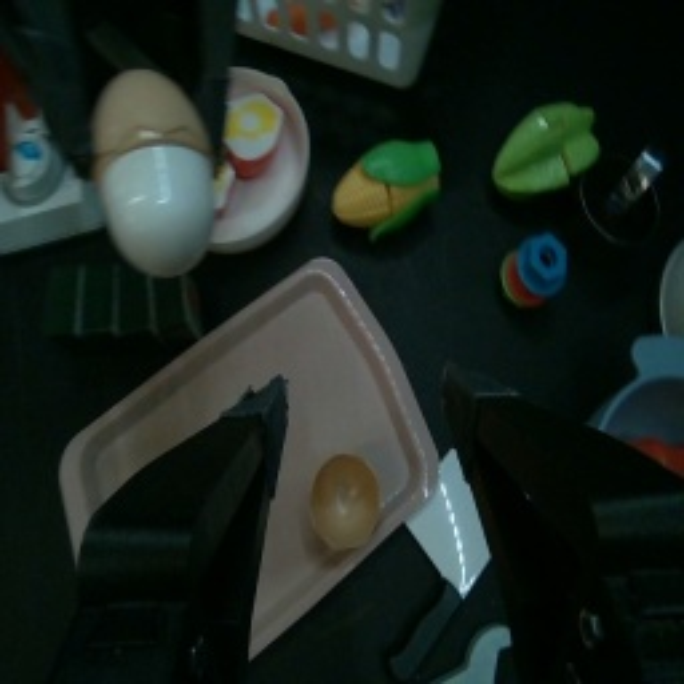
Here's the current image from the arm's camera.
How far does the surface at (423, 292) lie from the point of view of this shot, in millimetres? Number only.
301
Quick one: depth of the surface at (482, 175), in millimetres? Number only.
331
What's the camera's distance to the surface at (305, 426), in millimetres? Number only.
271
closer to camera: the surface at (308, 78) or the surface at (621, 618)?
surface at (621, 618)
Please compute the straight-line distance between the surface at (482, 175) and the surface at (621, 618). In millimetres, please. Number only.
302
